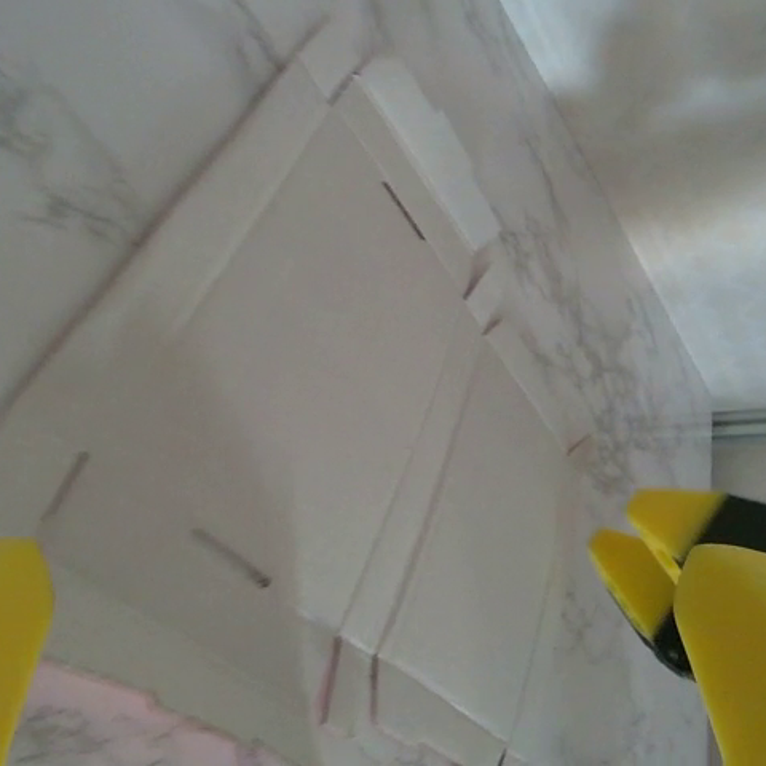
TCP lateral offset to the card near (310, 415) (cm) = 2 to the left
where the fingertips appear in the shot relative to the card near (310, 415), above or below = below
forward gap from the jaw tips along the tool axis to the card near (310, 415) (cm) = 15
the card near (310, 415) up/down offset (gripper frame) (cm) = 7 down
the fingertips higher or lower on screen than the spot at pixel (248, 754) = higher
